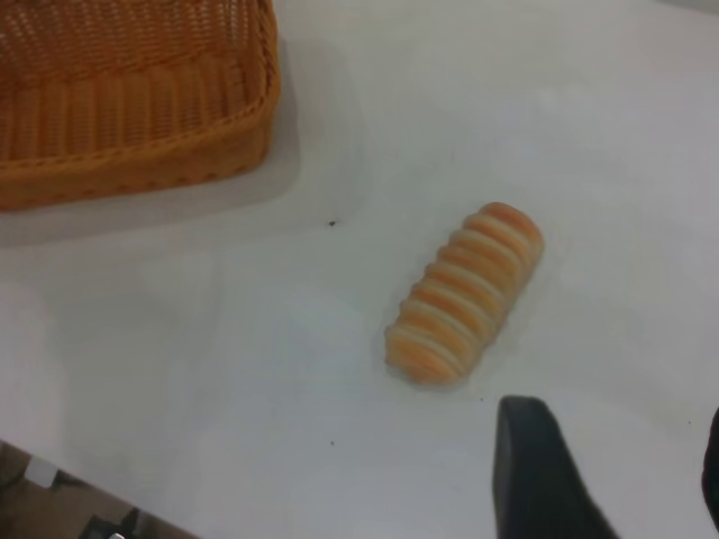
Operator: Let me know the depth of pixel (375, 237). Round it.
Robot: 53 centimeters
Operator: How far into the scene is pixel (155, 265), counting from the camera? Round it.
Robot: 53 centimeters
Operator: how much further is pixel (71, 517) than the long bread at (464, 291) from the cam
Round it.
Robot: 95 centimeters
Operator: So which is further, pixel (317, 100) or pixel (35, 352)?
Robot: pixel (317, 100)
